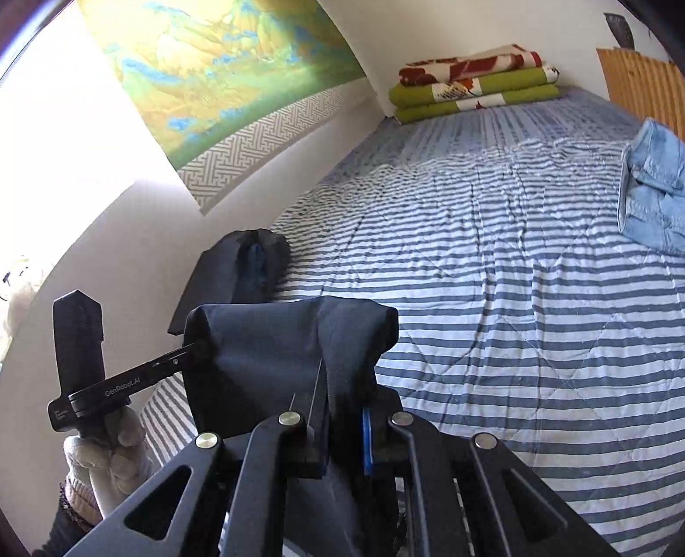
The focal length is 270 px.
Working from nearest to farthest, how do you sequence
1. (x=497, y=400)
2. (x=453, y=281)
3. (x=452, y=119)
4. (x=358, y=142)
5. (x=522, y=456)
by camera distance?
1. (x=522, y=456)
2. (x=497, y=400)
3. (x=453, y=281)
4. (x=452, y=119)
5. (x=358, y=142)

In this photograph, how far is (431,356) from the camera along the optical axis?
0.915ft

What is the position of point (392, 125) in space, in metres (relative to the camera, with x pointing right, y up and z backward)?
(0.295, 0.913, -1.402)

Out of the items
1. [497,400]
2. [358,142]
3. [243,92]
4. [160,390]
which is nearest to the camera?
[497,400]

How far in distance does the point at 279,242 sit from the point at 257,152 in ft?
1.45

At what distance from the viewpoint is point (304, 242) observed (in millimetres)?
684

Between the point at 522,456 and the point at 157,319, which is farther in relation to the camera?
the point at 157,319

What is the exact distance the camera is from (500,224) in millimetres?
370

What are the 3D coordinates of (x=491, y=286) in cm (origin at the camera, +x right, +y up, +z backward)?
(18.7, -0.8, -30.2)

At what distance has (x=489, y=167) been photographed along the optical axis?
0.51m

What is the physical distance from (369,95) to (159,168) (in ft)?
4.71

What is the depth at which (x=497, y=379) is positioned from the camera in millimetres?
214

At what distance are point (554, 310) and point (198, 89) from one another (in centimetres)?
100.6

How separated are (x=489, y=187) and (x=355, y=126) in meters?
1.12

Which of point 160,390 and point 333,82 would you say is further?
point 333,82

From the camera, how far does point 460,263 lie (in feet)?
1.21

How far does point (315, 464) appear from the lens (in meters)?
0.06

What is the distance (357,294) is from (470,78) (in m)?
1.24

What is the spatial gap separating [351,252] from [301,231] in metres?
0.28

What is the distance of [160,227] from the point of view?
0.59 meters

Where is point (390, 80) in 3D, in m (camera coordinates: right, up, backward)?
(0.317, 1.351, -1.446)

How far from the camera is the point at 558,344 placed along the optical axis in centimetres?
20.0

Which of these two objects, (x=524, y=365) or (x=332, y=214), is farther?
(x=332, y=214)
